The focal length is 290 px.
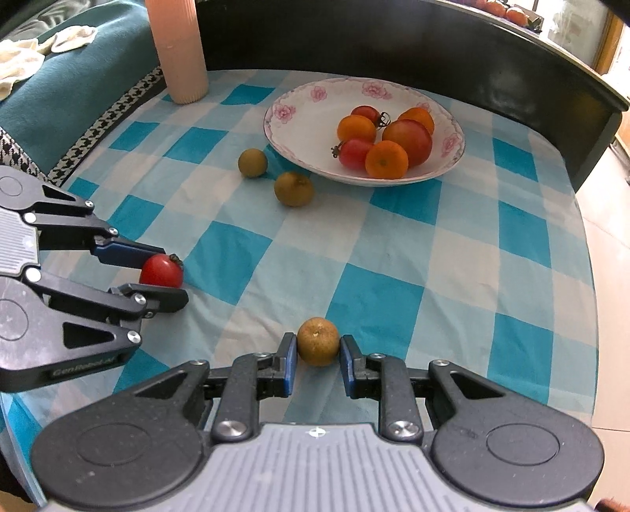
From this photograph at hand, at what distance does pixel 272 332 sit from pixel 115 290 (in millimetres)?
96

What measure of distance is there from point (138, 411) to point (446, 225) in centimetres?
22.5

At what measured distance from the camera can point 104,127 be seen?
0.283m

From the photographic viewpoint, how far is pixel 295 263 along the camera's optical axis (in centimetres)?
20.0

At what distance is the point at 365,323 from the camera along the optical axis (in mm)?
177

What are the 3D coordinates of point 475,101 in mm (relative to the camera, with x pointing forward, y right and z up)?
(286, 204, 220)

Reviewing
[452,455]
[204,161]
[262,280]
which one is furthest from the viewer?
[204,161]

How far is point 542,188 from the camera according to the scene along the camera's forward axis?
0.762 ft

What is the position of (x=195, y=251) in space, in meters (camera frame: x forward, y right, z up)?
(0.206, -0.090, 0.016)

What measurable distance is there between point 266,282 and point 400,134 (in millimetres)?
155

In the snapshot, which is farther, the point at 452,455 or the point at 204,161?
the point at 204,161

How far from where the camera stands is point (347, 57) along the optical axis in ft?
0.999

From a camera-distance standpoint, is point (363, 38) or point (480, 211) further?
point (363, 38)

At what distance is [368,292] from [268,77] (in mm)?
345

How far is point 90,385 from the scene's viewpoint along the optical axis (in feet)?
0.501

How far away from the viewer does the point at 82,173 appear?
26.0cm

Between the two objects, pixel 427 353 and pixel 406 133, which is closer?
pixel 427 353

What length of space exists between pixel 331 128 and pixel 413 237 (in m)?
0.140

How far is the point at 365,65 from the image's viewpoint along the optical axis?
307 mm

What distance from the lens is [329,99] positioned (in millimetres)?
280

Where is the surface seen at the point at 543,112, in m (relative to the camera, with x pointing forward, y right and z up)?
(0.245, 0.289, 0.205)

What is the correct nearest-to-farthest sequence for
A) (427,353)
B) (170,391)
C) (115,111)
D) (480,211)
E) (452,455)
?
(452,455), (170,391), (427,353), (480,211), (115,111)

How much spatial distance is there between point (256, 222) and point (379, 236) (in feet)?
0.304
